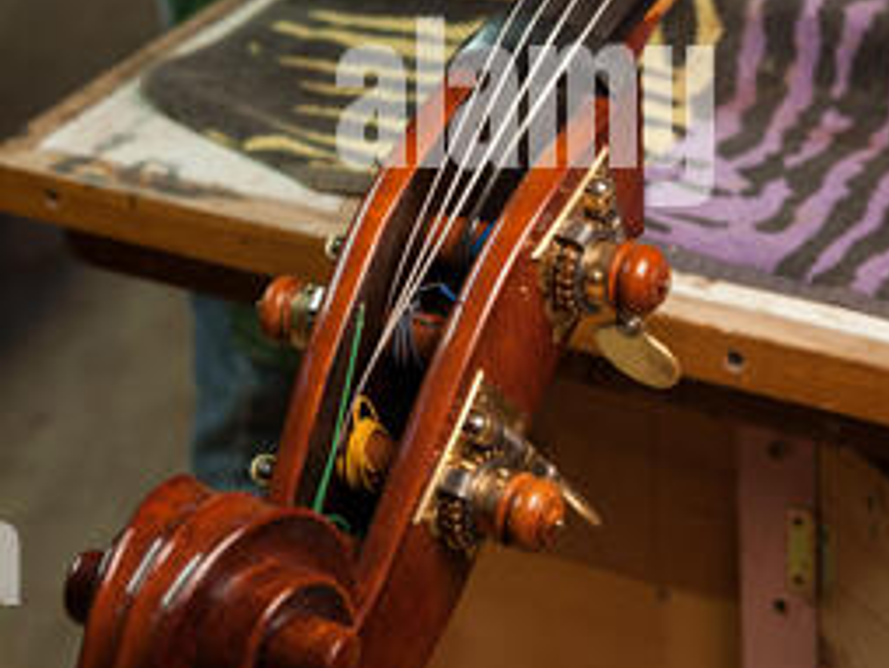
the metal hinge seen at (810, 557) actual length ... 0.06 metres.
depth to the metal hinge seen at (810, 557) ... 1.72 metres.
